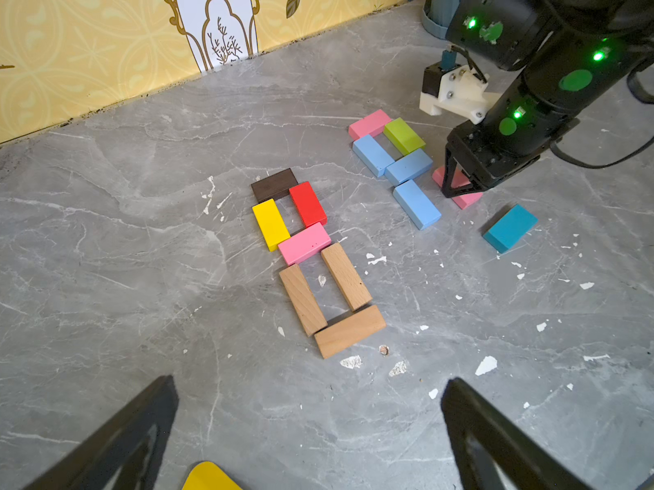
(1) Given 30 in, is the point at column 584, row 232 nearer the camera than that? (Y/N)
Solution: Y
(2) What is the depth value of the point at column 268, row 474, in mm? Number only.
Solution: 254
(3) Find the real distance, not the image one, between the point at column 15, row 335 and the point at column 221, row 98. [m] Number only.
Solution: 0.410
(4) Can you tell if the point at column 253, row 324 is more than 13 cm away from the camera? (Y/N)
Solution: Y
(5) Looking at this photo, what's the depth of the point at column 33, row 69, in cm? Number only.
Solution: 37.2
